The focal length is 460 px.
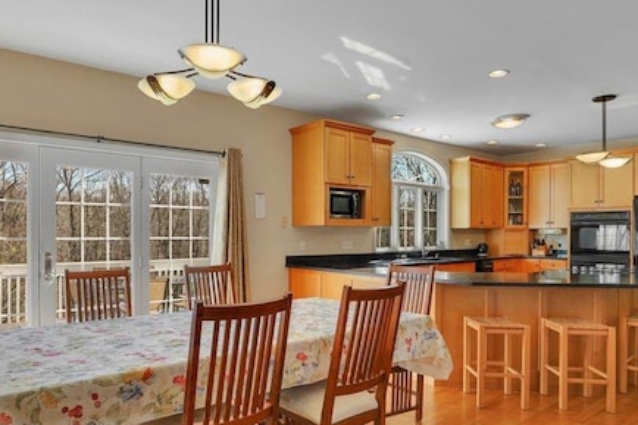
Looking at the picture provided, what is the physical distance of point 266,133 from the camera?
4.90 meters

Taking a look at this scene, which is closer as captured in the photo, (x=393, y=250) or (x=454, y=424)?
(x=454, y=424)

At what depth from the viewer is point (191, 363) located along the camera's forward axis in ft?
4.76

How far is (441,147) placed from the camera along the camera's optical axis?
7.12 m

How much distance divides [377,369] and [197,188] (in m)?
2.77

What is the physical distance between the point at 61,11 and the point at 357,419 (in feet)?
9.40

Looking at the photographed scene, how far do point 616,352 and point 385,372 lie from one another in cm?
256

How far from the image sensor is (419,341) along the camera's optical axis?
262 cm

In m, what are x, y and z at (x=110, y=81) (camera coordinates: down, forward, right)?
(-1.10, 3.77, -1.76)

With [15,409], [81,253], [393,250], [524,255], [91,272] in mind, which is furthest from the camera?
[524,255]

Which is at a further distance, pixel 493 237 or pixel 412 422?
pixel 493 237

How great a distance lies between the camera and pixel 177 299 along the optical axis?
13.6 ft

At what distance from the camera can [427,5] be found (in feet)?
9.53

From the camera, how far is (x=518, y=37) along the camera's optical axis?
11.3ft

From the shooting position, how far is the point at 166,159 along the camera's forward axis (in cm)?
410

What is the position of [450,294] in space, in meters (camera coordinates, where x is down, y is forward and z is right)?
(0.68, 3.88, 1.05)

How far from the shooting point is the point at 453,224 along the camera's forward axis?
719cm

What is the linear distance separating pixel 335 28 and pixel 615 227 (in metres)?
5.20

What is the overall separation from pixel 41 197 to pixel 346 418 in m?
2.84

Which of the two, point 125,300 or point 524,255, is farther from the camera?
point 524,255

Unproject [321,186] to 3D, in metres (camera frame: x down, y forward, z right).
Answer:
(-0.27, 4.87, 0.00)

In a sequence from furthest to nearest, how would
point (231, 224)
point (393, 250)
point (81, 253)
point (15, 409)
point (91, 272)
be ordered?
point (393, 250), point (231, 224), point (81, 253), point (91, 272), point (15, 409)

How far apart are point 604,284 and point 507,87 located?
197cm
